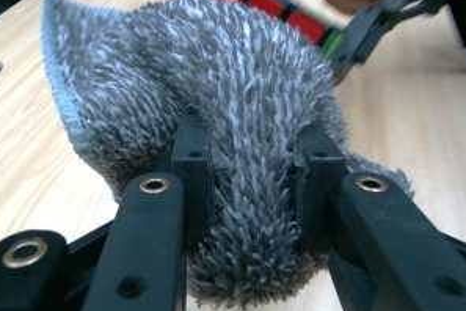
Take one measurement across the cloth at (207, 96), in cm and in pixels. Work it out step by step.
Real size ≈ 7.8 cm
Opposite edges: (105, 180), (292, 27)
Apparent size = √((292 − 105)² + (180 − 27)²) = 242 px
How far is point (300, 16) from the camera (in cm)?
16.9
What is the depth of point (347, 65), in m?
0.162
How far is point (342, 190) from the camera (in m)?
0.076
